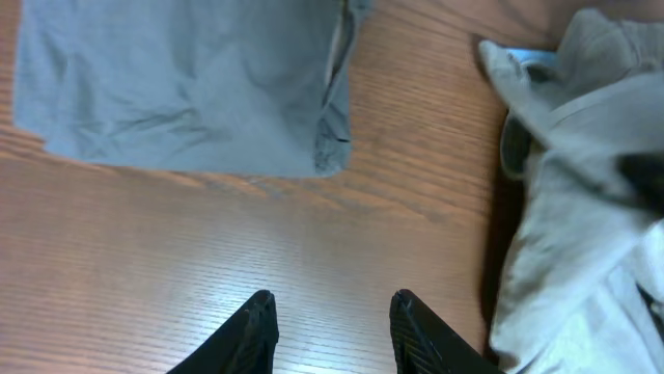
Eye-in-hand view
(1) Estimate the camera's range to the spot at [448, 116]. (Unit: inches)
Solution: 13.7 inches
(2) Guess how far the spot at [256, 64] is from the lens. (Unit: inches)
Solution: 10.2 inches
(3) how far the spot at [17, 77] from the spot at [448, 116]
(Unit: inches)
Solution: 14.8 inches
(4) What's the distance from my viewpoint to the spot at [346, 84] in inches?
Solution: 12.8 inches
(5) How much is the distance from the spot at [192, 28] to the spot at [26, 310] in inches?
Solution: 11.2 inches
